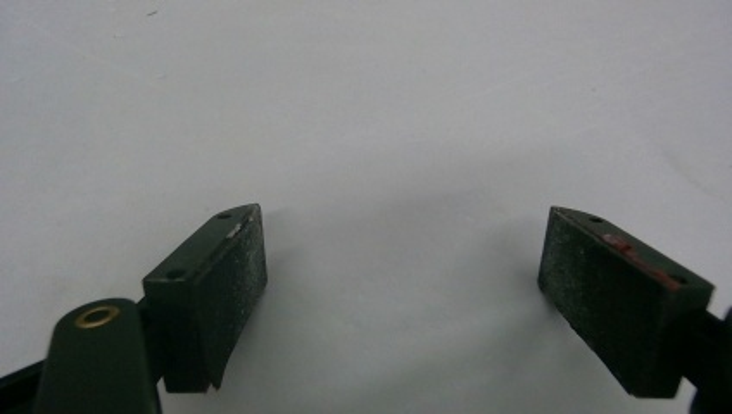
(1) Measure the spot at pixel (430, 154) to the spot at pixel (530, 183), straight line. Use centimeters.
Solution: 3 cm
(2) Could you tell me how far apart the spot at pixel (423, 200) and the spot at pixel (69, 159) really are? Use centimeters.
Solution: 12 cm
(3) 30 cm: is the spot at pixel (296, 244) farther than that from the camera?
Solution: no
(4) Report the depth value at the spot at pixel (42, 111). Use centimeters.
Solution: 14 cm
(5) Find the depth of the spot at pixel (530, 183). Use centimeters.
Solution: 12 cm
